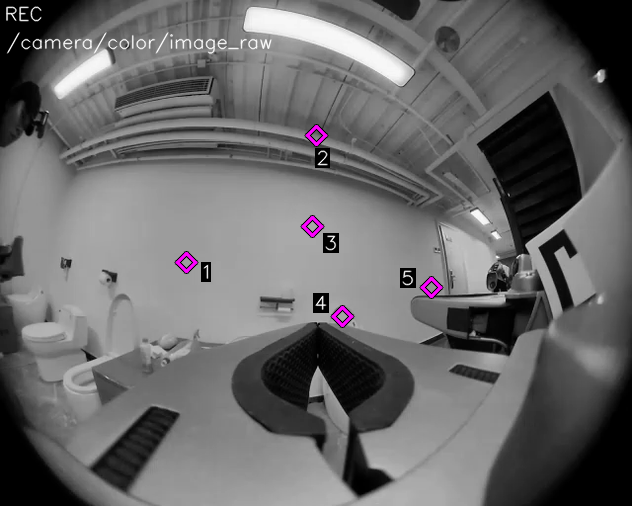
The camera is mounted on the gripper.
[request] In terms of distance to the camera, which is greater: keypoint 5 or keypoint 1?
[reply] Keypoint 5
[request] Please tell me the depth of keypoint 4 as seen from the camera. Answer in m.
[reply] 1.47 m
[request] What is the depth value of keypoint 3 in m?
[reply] 1.62 m
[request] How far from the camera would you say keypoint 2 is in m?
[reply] 1.30 m
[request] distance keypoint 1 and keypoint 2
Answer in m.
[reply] 1.78 m
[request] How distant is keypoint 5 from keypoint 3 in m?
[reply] 2.19 m
